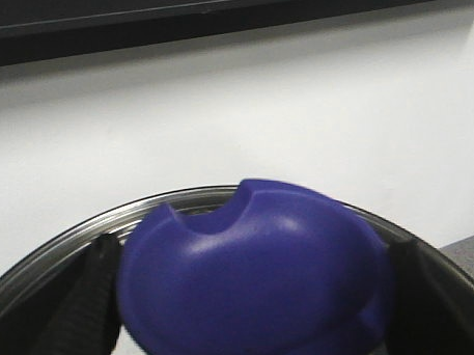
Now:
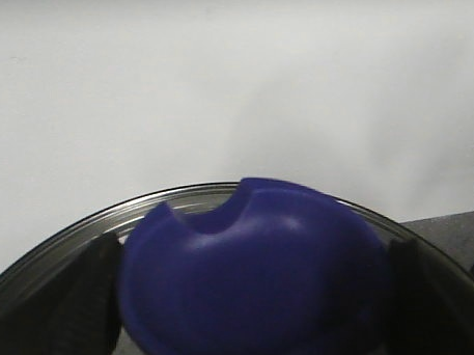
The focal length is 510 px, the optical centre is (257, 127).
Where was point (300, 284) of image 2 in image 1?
moved
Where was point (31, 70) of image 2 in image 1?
out of view
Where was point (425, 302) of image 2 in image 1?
on the gripper
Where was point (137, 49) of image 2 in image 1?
[41, 173]
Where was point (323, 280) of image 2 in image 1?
moved
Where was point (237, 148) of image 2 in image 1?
hidden
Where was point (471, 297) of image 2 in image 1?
on the gripper
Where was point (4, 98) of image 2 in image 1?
out of view
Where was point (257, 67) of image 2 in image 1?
[164, 169]
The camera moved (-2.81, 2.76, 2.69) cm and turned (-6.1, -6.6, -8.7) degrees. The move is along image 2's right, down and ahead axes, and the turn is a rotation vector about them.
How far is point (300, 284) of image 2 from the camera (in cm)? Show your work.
Same point in image 1: it moved, so can't triangulate
Depth: about 12.0 cm
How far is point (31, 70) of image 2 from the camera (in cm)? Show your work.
Same point in image 1: out of view, so can't triangulate
Depth: about 34.8 cm
